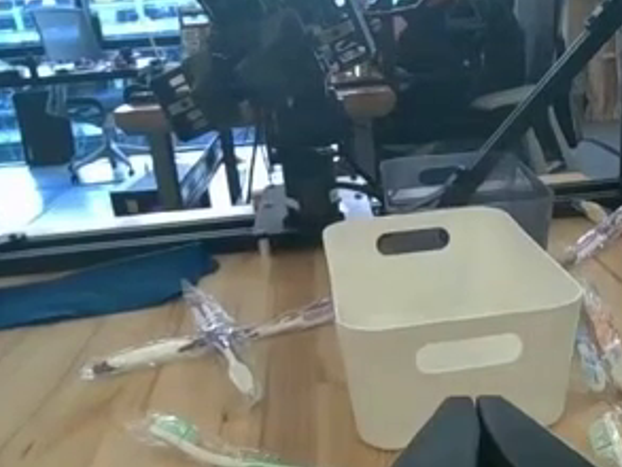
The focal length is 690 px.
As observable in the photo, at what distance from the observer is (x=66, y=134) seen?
445.2 cm

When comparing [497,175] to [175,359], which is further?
[497,175]

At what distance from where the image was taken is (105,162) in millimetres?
4472

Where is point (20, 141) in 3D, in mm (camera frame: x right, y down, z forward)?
(-1695, -533, 4456)

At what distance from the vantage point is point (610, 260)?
60.1 centimetres

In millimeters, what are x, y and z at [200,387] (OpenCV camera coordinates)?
(-73, 106, 479)

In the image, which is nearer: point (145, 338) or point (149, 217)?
point (145, 338)

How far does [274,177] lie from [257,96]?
0.202 meters

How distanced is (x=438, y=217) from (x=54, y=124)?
4.280 m

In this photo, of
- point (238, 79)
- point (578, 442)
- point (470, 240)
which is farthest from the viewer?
point (238, 79)

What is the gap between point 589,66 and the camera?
73.0 centimetres

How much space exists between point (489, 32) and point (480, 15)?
0.276ft

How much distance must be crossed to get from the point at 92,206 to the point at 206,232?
10.239ft

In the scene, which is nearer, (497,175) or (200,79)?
(200,79)

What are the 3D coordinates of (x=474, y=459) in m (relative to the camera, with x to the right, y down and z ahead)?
(0.019, 0.026, 0.077)

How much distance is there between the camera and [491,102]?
2.183m

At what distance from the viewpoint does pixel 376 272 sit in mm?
518

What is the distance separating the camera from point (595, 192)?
74.9 cm

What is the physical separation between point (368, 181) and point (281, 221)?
0.103 metres

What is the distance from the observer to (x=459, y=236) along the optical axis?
1.673 feet

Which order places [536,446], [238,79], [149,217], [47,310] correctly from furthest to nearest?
1. [149,217]
2. [47,310]
3. [238,79]
4. [536,446]

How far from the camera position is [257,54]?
550 millimetres

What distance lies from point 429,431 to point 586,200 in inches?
28.63
